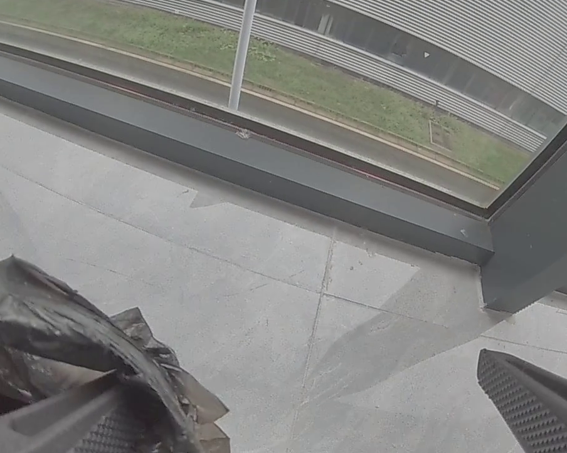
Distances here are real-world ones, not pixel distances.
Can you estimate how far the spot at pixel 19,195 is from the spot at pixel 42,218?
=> Somewhere around 2.4 in.
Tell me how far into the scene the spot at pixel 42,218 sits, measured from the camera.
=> That's 14.8 in.
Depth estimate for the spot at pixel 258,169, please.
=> Depth: 17.1 in.
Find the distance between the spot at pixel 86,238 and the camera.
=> It's about 14.9 in away.
